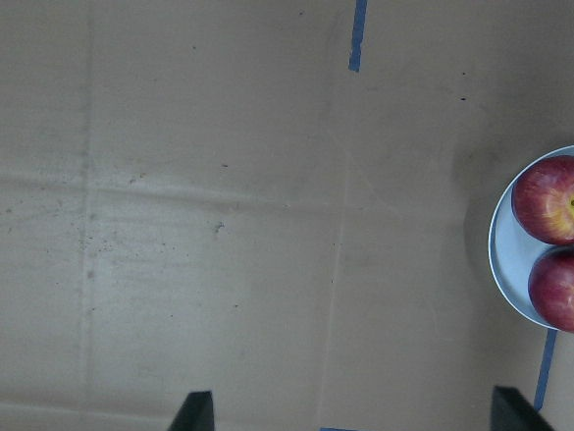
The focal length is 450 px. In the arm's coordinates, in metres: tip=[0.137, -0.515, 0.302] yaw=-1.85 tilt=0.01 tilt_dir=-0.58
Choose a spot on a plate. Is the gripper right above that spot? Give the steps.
Plate: at (515, 250)
Where the gripper would land: (328, 269)
Error right in the image: about 0.189 m
Error up in the image: about 0.016 m
Image right, in the arm's axes = (cos(yaw), sin(yaw)) = (cos(-1.85), sin(-1.85)) = (-0.276, -0.961)
Image up, in the arm's axes = (-sin(yaw), cos(yaw)) = (0.961, -0.276)
Move = error right * image right + error up * image up = 0.189 * (-0.276, -0.961) + 0.016 * (0.961, -0.276) = (-0.037, -0.186) m
Target = tip + move = (0.137, -0.515) + (-0.037, -0.186) = (0.100, -0.701) m
Distance to move = sqrt((-0.037)^2 + (-0.186)^2) = 0.190 m
Lined up (within 0.02 m)? 0.190 >= 0.02, so no
